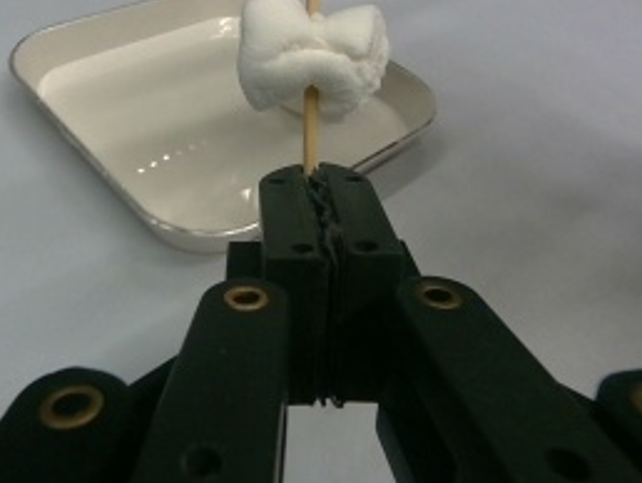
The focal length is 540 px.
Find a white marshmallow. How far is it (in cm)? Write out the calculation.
Location: (327, 51)
Edge pixels: (243, 43), (386, 61)
Apparent span = √((386 − 243)² + (61 − 43)²) = 144 px
Real span ≈ 3.8 cm
Distance = focal length × real span / apparent span = 540 × 3.8 / 144 = 14.2 cm
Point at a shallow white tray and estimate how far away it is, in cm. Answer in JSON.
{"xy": [128, 70], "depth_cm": 26.4}
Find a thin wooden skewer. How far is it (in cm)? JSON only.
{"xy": [312, 98], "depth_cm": 13.6}
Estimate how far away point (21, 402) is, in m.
0.06
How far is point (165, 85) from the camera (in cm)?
25.9
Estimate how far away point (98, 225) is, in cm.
19.8
